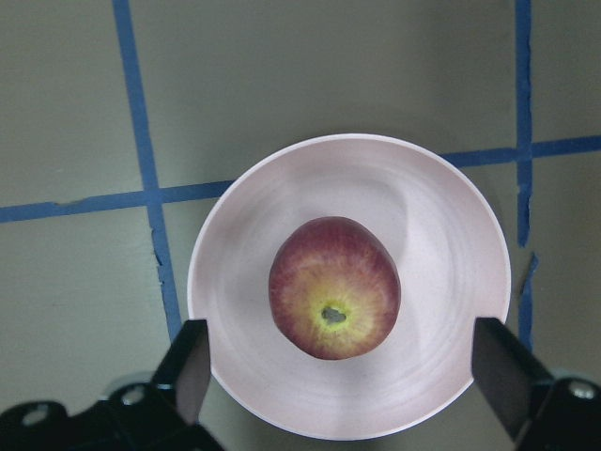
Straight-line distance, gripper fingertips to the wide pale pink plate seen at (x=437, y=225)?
It measures 0.141 m.
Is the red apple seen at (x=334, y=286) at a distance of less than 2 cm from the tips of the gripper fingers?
no
